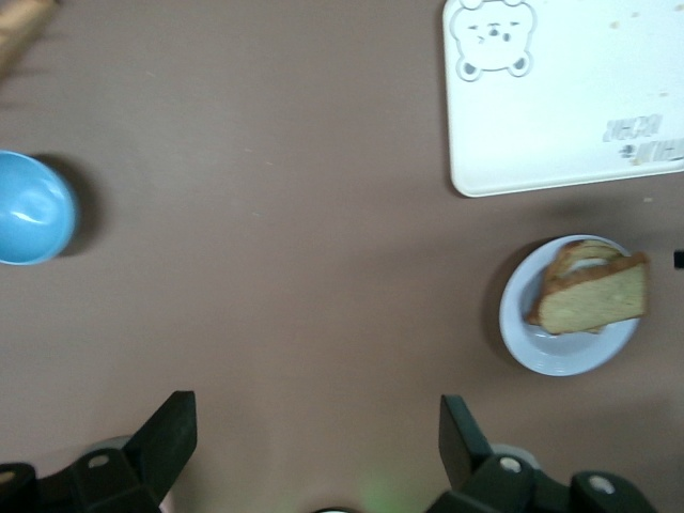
Operator: What's the camera's distance to the point at x=631, y=90?
a) 2.22 m
b) 0.58 m
c) 4.33 m
d) 1.14 m
Robot: b) 0.58 m
Operator: What's the camera's distance to the point at x=428, y=199?
a) 0.59 m
b) 0.33 m
Robot: a) 0.59 m
Operator: What's the camera's distance to the point at x=433, y=49?
a) 0.54 m
b) 0.26 m
c) 0.12 m
d) 1.14 m
Robot: a) 0.54 m
Operator: What's the camera's distance to the point at x=481, y=280?
a) 0.32 m
b) 0.62 m
Robot: b) 0.62 m
Operator: What's the camera's distance to the point at x=644, y=231?
a) 0.64 m
b) 1.14 m
Robot: a) 0.64 m
Operator: What's the camera's distance to the point at x=391, y=290?
a) 2.20 m
b) 0.94 m
c) 1.44 m
d) 0.61 m
Robot: d) 0.61 m
Operator: What depth does the camera see the point at x=78, y=206 at?
a) 1.03 m
b) 0.54 m
Robot: b) 0.54 m
Operator: What's the as-the-crow-flies distance from the point at x=433, y=49 to the point at x=631, y=90?
a) 0.58 m
b) 0.29 m
Robot: b) 0.29 m
